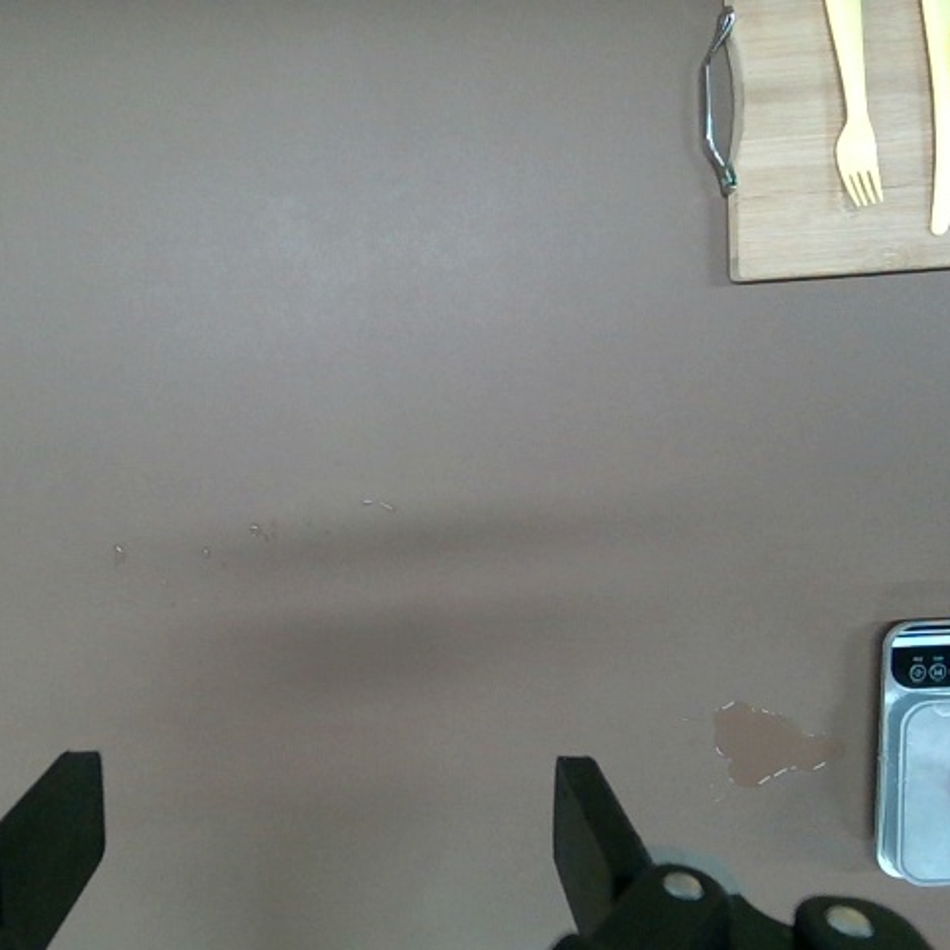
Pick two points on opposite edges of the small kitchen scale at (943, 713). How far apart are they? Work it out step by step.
Actual size ≈ 19.8 cm
Edges: (942, 620), (942, 883)
Size in pixels = 883 − 620 = 263 px
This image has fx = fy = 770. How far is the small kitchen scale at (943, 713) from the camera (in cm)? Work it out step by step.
Depth = focal length × actual size / size in pixels = 770 × 19.8 / 263 = 58.0 cm
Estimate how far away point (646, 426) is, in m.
0.555
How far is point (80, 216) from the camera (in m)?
0.535
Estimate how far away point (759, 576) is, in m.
0.571
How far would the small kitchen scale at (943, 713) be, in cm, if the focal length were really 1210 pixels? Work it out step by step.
Depth = focal length × actual size / size in pixels = 1210 × 19.8 / 263 = 91.1 cm
